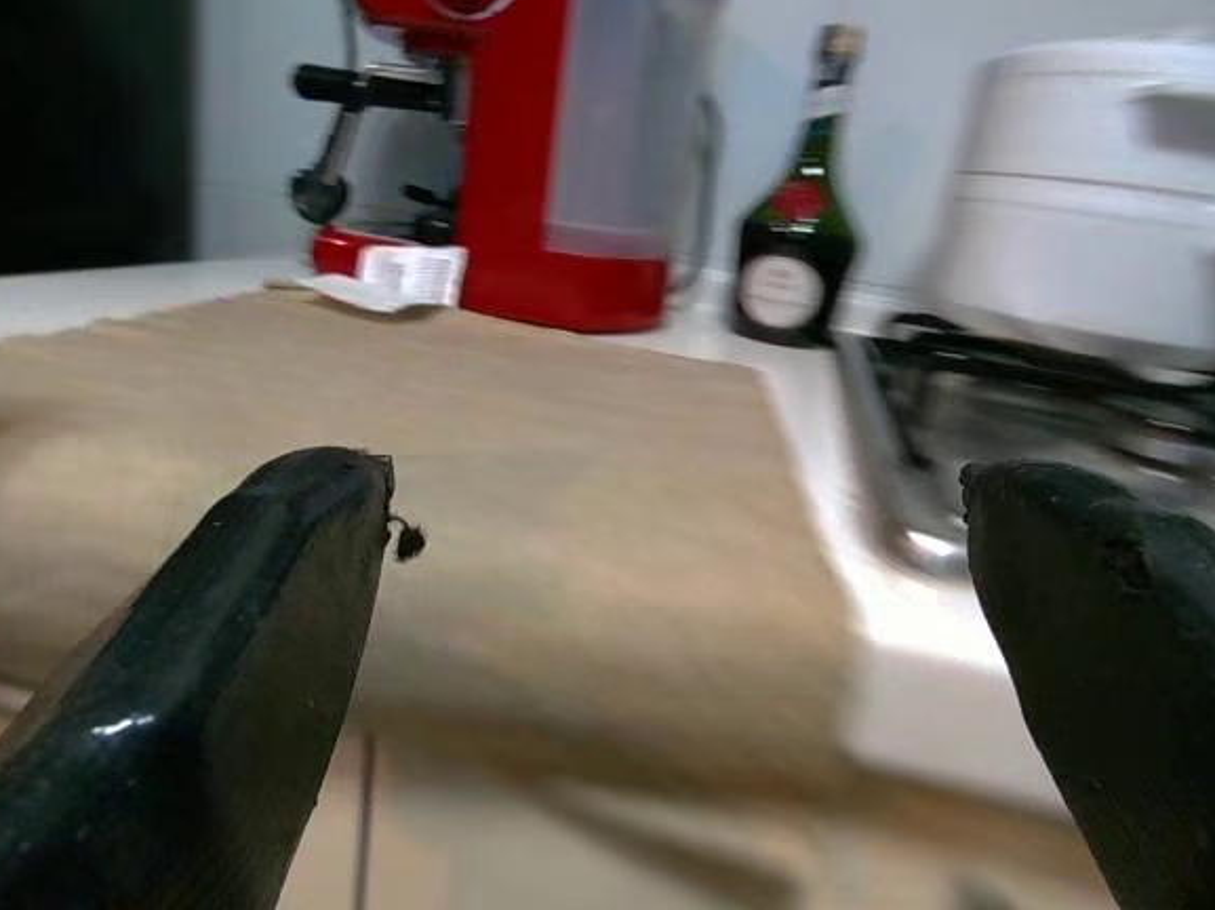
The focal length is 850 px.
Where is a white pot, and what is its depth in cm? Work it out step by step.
Position in the image: (1144, 279)
Edges: (1098, 355), (1120, 188)
Size in pixels = sqrt((1120 - 1098)**2 + (355 - 188)**2) = 168 px
Real size ~ 9.3 cm
Depth = focal length * real size / size in pixels = 850 * 9.3 / 168 = 47.1 cm
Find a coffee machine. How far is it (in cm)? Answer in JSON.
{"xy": [554, 20], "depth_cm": 54.0}
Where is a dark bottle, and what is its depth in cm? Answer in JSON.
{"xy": [797, 236], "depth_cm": 62.8}
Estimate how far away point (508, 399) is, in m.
0.376
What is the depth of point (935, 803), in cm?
23.3
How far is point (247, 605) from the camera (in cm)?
6.4
